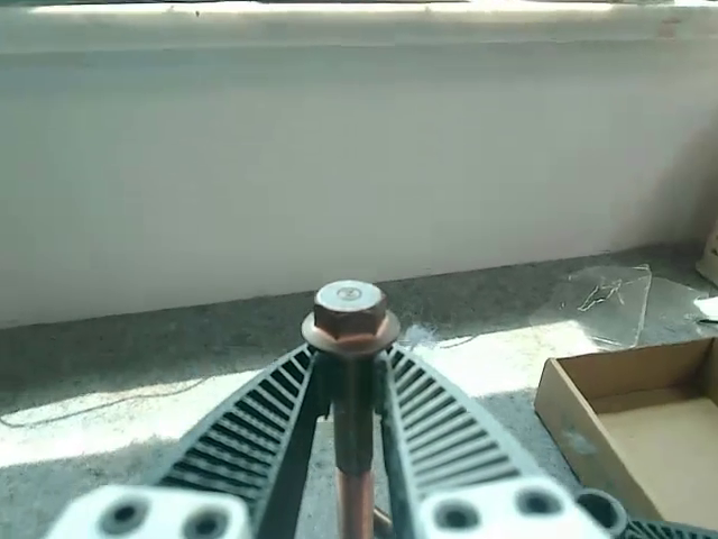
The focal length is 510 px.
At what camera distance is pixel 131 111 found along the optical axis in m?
0.409

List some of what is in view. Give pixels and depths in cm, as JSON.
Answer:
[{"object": "bolt", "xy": [350, 326], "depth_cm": 10.5}]

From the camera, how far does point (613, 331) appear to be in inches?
18.36

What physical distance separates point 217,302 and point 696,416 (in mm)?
432

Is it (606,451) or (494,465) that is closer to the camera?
(494,465)

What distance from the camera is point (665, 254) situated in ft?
1.984

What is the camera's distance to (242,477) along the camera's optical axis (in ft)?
0.276

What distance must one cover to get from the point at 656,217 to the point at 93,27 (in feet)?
1.975

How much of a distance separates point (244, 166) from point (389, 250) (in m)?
0.174

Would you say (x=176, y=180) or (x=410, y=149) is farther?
(x=410, y=149)

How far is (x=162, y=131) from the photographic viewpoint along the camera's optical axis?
0.423 m

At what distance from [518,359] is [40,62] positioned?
451 millimetres

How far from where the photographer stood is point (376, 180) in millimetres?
490

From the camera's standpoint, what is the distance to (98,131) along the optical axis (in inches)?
16.19

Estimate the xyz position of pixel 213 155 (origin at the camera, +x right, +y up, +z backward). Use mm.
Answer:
(-128, 99, -442)

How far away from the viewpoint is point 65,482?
0.342 meters

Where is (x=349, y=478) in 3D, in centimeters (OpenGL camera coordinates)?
(-0.3, -5.1, -12.3)

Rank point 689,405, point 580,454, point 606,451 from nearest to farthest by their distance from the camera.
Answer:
point 606,451
point 580,454
point 689,405
